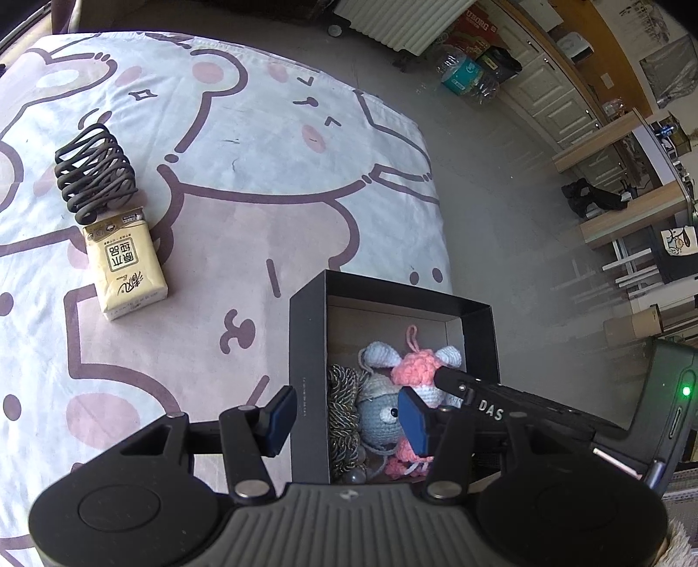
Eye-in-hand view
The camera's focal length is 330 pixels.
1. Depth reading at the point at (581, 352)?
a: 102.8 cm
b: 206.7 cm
a
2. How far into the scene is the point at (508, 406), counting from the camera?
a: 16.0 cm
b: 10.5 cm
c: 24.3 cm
a
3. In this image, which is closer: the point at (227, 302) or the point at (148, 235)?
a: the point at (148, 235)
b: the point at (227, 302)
a
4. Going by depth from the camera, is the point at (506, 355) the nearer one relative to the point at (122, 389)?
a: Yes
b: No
b
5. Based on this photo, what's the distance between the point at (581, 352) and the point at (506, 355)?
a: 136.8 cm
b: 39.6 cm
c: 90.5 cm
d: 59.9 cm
d
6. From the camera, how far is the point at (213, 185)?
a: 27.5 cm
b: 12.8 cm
a
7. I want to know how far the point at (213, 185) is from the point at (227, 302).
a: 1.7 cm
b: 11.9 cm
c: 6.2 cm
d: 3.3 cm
b
